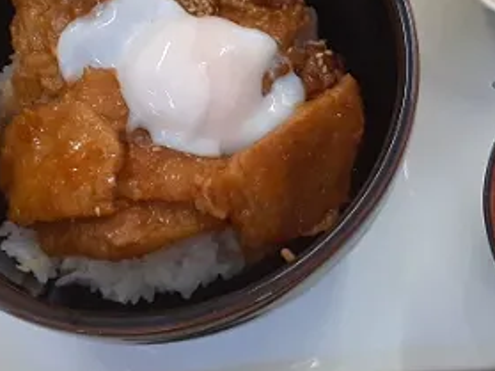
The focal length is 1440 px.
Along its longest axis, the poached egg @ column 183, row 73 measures 80 mm.
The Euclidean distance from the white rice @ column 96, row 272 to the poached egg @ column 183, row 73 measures 72 mm.
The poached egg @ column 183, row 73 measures 45 mm across.
